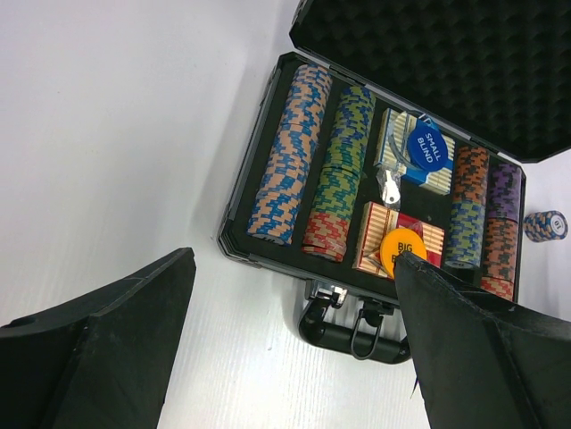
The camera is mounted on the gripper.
Question: Which is farther out, point (179, 281) or point (366, 236)? Reply in plain English.
Answer: Of point (179, 281) and point (366, 236), the more distant from the viewpoint is point (366, 236).

Question: Which is farther out, point (305, 291) or point (494, 103)? Reply in plain English.
Answer: Of point (305, 291) and point (494, 103), the more distant from the viewpoint is point (494, 103).

Question: Which is farther out, point (547, 235) or point (296, 185)? Reply in plain English.
Answer: Of point (547, 235) and point (296, 185), the more distant from the viewpoint is point (547, 235).

Question: camera to point (128, 80) distance pls
Use mm. Reply in plain English.
Answer: The distance between the lens and point (128, 80) is 333 mm.

Question: distance from point (296, 185) to point (179, 281) in mm? Reply in plain English.
Answer: Point (296, 185) and point (179, 281) sit about 182 mm from each other.

Question: Roughly how far is point (128, 80) from point (547, 235) in the actual scene in mm? Reply in plain English.
Answer: The real-world distance between point (128, 80) and point (547, 235) is approximately 543 mm.

Question: Please estimate how far point (366, 236) lies from point (305, 291). Use mm. Reply in plain English.
Answer: The straight-line distance between point (366, 236) and point (305, 291) is 75 mm.

